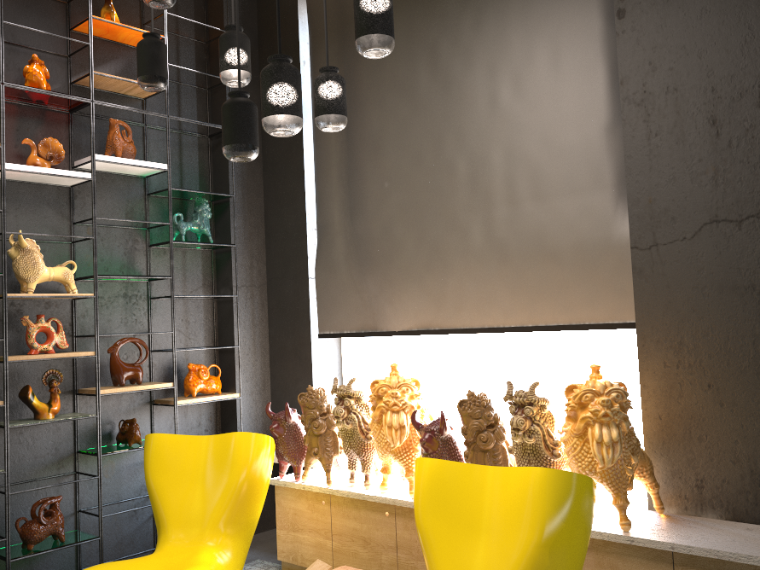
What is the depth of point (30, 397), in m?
4.081
